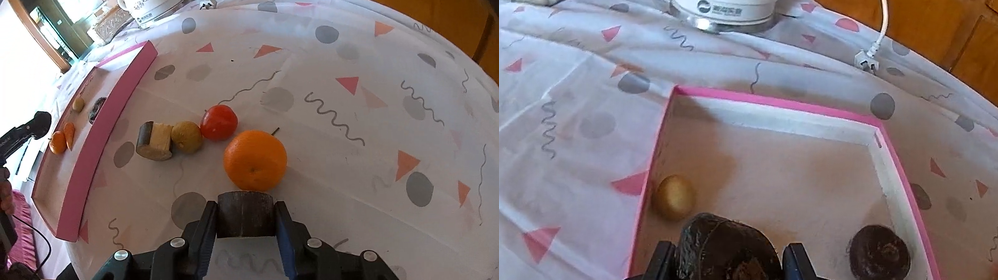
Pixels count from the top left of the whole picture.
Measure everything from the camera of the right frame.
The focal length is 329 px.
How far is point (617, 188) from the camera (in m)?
0.216
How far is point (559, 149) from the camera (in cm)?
22.9
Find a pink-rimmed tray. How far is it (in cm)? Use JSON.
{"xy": [774, 105], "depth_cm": 26.6}
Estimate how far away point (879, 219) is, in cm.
23.4
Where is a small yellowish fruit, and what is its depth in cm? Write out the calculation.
Position in the image: (673, 197)
Edge pixels: (664, 219), (686, 180)
Size in the image = √((686 − 664)² + (219 − 180)²) = 45 px
True size ≈ 2.7 cm
Depth = focal length × true size / size in the image = 329 × 2.7 / 45 = 19.7 cm
